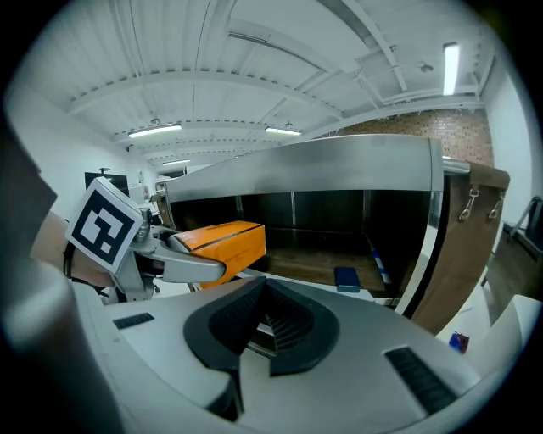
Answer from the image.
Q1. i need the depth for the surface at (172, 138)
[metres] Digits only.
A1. 3.002

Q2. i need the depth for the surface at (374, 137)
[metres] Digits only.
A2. 0.131

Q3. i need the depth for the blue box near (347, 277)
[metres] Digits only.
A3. 0.263

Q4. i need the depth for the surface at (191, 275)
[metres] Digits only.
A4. 0.130

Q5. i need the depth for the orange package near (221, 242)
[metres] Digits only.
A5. 0.182

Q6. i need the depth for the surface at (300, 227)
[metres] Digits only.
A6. 0.677

